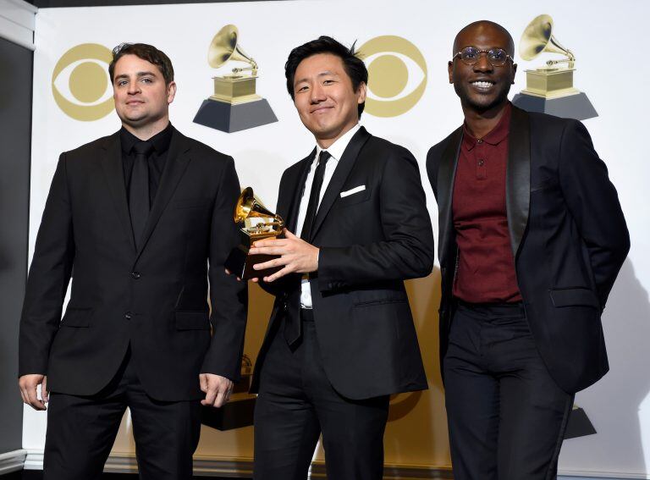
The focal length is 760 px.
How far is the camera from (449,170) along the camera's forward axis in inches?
98.5

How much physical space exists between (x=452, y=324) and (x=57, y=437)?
53.2 inches

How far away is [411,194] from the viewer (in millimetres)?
2363

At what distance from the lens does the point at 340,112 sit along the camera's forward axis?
2525mm

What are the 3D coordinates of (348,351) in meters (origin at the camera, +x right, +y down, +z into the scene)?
(0.07, 0.34, 2.29)

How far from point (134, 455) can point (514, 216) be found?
2.90 metres

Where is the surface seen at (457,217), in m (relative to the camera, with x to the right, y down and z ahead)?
(0.43, -0.07, 2.45)

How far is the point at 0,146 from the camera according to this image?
4.18 meters

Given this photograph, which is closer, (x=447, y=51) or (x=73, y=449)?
(x=73, y=449)

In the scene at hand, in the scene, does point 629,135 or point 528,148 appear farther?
point 629,135

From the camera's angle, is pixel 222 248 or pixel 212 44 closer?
pixel 222 248

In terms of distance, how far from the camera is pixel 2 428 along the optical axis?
4219 mm

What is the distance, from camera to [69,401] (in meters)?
2.49

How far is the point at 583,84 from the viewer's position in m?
4.02

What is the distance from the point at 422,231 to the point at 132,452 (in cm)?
269

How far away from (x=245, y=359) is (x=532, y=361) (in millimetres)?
2173

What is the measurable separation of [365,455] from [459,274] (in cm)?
64

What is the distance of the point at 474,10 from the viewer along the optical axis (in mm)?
4129

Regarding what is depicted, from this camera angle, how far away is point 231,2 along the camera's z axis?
4324mm

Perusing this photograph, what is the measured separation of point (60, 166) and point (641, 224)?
2.87m

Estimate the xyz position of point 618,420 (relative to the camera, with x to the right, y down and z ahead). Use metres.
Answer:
(1.51, 0.93, 3.93)
